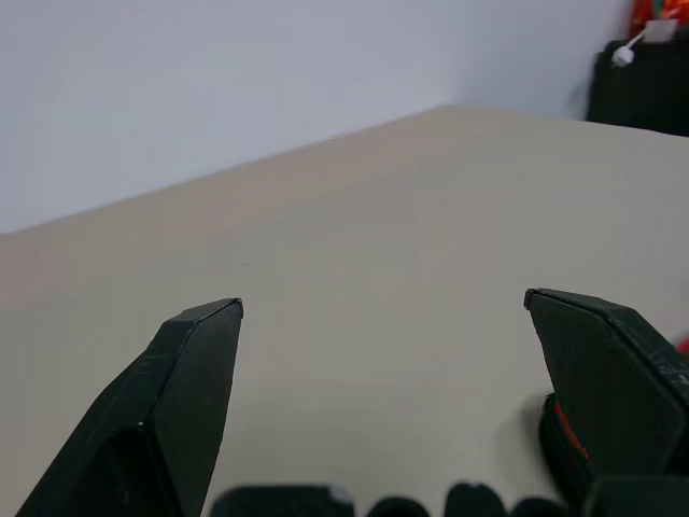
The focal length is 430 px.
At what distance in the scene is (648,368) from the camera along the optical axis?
0.212 ft

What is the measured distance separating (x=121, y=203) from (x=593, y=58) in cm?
119.9

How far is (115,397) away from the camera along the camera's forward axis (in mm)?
62

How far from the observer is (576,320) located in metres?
0.082

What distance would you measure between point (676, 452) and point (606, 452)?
0.050 ft

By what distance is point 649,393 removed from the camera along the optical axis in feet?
0.209

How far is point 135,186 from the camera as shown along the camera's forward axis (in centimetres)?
55.1

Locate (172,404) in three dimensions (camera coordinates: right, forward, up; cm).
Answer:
(-2.6, 6.5, -2.2)

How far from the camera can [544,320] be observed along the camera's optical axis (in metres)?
0.096

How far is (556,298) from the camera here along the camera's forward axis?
91 millimetres

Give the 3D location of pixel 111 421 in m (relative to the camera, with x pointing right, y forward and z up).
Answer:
(-0.033, 0.059, -0.022)

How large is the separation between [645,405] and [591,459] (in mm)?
18

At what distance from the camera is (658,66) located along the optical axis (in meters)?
0.900

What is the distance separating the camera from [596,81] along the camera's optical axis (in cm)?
103.0

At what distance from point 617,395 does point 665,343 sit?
0.038 feet

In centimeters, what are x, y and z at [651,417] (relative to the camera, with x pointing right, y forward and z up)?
(4.6, 6.3, -2.4)

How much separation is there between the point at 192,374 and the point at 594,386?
0.072 meters

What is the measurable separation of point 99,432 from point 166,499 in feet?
0.049
